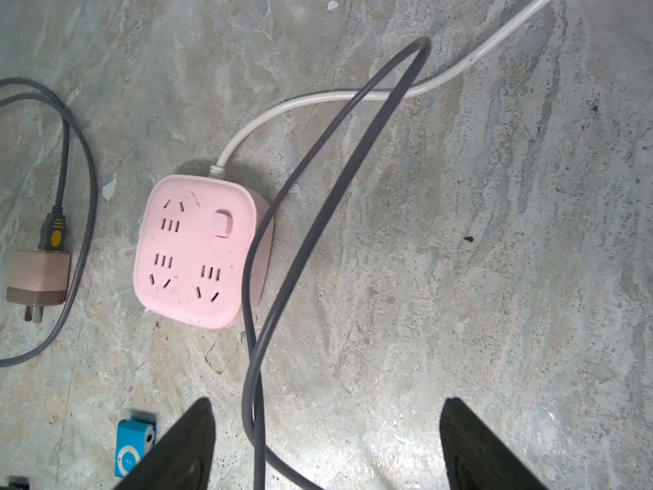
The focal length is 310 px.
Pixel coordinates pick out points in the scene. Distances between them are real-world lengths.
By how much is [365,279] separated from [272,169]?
11.0 centimetres

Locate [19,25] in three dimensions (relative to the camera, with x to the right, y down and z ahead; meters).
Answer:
(-0.356, -0.236, 0.350)

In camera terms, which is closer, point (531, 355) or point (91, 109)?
point (531, 355)

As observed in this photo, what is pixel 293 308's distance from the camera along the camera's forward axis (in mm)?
233

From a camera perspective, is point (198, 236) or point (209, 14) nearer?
point (198, 236)

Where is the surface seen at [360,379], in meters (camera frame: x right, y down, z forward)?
(0.023, 0.086, 0.215)

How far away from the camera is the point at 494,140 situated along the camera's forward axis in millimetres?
205

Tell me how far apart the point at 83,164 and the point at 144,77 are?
0.334ft

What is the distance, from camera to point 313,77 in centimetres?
24.4

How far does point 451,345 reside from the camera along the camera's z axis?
0.662ft

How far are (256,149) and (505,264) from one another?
19.7 cm

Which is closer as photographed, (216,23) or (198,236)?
(198,236)

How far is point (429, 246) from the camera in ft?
0.690

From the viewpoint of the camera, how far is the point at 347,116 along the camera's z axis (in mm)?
234

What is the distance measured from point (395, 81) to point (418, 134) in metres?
0.042

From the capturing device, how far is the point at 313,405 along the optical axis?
0.222 m

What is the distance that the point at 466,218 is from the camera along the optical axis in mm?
206
